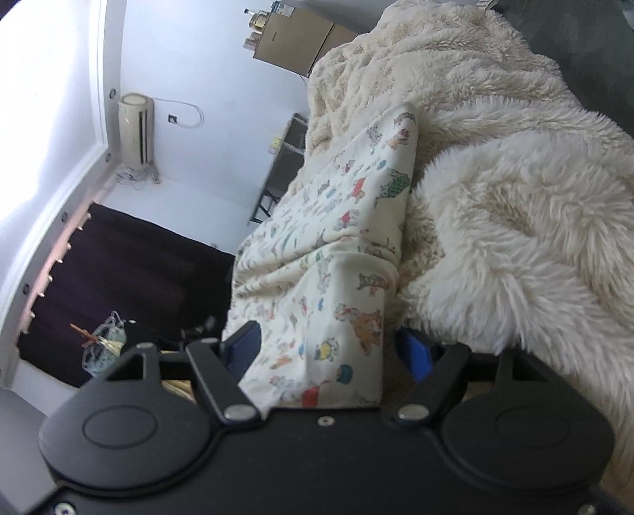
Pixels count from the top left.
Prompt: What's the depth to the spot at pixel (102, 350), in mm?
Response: roughly 1477mm

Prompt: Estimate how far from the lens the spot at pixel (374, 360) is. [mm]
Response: roughly 132mm

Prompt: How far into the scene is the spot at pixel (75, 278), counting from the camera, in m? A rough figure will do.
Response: roughly 1.87m

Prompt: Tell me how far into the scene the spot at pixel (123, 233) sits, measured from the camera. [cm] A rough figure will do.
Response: roughly 236cm

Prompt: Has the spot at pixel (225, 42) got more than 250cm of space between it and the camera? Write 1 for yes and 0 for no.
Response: 0

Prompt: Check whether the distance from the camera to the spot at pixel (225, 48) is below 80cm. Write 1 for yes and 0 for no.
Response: 0

